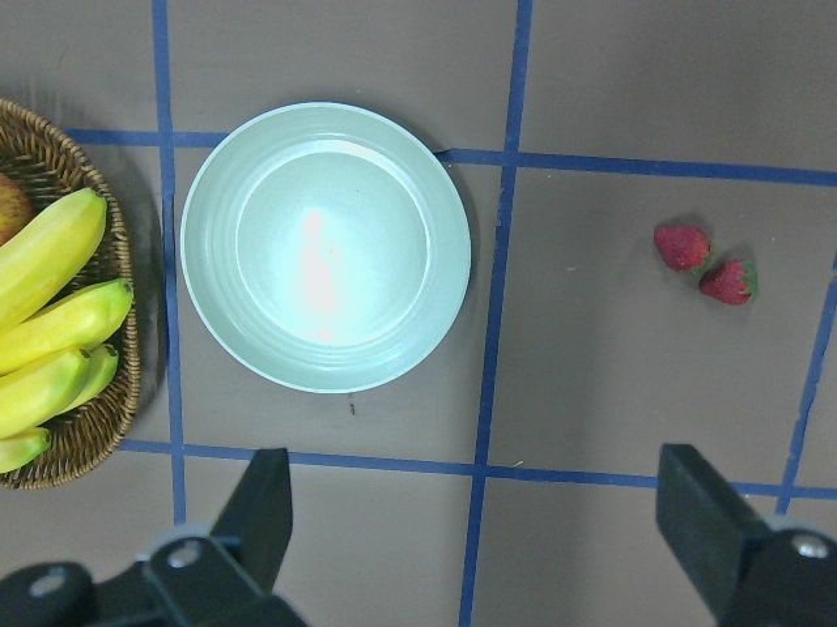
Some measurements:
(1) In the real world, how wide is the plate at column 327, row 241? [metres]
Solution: ~0.196m.
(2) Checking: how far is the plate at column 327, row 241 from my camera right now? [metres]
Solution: ~0.430m.
